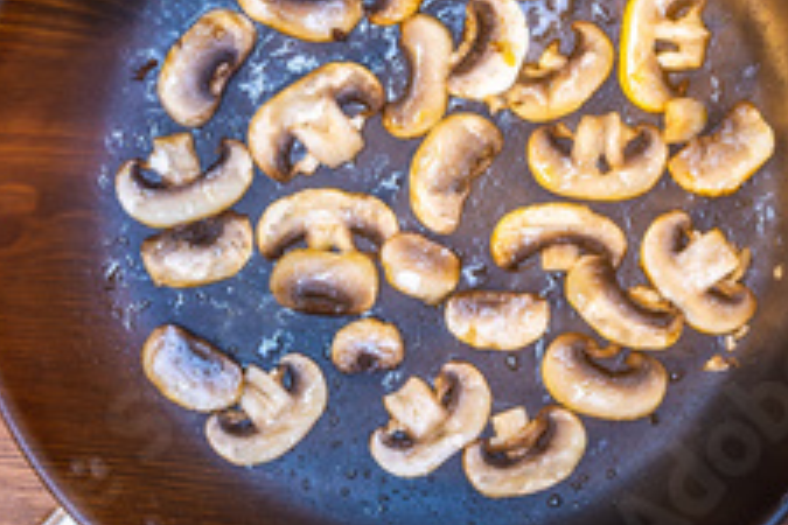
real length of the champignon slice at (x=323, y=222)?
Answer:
~4.2 centimetres.
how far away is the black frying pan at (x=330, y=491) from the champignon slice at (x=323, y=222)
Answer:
~8.5 centimetres.
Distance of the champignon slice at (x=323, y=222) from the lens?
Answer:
~46.8 centimetres.
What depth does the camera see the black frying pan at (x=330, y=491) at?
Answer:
~47.8 centimetres.
